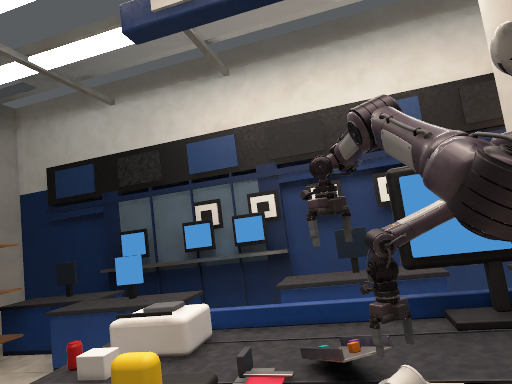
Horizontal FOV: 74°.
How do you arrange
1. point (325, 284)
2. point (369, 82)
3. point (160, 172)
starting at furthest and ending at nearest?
point (160, 172) > point (369, 82) > point (325, 284)

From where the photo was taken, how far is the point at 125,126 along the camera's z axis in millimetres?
6595

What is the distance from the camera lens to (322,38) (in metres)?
5.671

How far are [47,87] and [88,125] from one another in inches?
40.31

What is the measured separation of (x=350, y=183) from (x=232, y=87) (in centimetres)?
264.9

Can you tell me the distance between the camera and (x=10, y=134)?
719.3cm

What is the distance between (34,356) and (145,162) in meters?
3.367

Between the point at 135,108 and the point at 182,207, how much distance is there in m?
2.217

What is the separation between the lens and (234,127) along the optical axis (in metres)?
5.980

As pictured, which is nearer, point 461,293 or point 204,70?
point 461,293

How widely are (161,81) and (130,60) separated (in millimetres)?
1173

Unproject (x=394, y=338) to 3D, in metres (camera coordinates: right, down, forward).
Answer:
(0.588, 0.622, 1.449)

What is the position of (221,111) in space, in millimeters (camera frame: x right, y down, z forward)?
(-613, -1431, 6070)

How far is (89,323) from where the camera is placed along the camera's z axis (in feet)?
12.742

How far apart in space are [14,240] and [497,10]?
27.334 ft

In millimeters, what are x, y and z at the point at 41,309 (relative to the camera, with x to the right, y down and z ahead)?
(-3063, 1678, 4877)

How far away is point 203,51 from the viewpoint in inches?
204.32

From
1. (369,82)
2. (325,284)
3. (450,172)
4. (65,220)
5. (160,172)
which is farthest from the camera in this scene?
(65,220)

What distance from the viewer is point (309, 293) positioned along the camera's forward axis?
3.736m

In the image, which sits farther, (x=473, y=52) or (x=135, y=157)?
(x=135, y=157)

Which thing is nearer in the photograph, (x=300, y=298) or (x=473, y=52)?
(x=300, y=298)

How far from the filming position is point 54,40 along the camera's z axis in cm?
473.6

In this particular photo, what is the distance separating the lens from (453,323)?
58.28 inches
